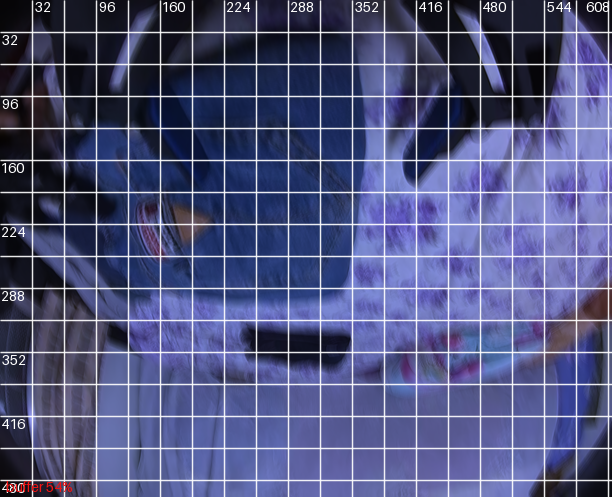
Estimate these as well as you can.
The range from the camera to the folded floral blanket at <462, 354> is 0.388 m.
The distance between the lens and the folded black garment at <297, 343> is 0.506 m.
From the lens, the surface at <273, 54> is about 0.067 m away.
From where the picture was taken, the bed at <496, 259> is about 0.185 m away.
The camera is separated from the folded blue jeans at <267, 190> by 0.108 m.
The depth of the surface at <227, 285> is 0.153 m.
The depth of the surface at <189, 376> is 0.748 m.
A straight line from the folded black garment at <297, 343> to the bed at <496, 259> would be 0.441 m long.
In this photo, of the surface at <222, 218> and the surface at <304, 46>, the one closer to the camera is the surface at <304, 46>.
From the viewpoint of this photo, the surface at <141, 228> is 0.119 m away.
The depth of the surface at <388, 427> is 0.619 m.
